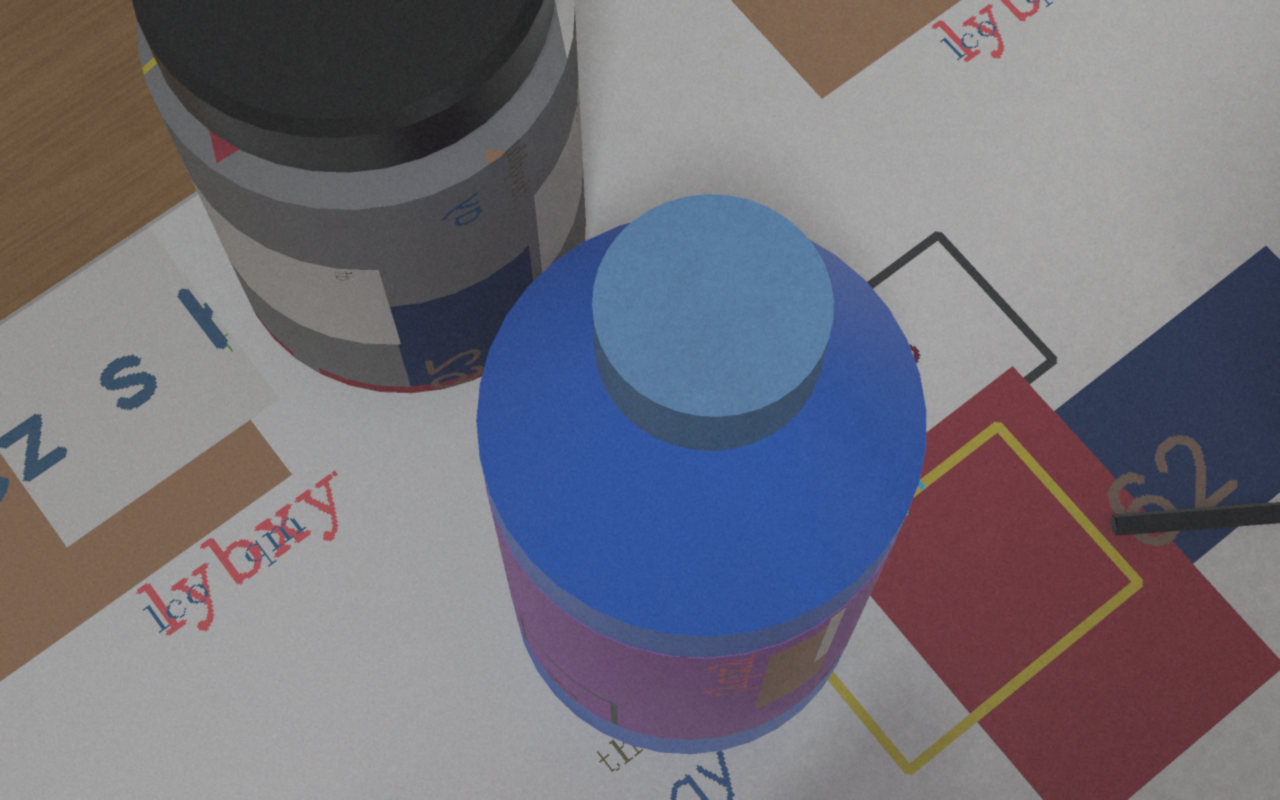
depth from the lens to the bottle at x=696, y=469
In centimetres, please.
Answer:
25.1cm.
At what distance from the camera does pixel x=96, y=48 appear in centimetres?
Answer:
114.2cm.
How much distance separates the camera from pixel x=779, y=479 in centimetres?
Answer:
25.4cm.
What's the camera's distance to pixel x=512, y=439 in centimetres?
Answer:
26.9cm.
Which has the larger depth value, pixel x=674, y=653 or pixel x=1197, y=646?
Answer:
Pixel x=1197, y=646.
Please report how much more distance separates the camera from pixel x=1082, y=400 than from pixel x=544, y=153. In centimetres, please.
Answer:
6.4cm.
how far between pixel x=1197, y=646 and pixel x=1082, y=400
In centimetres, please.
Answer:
5.2cm.
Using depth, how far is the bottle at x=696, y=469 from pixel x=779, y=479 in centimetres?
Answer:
1.2cm.
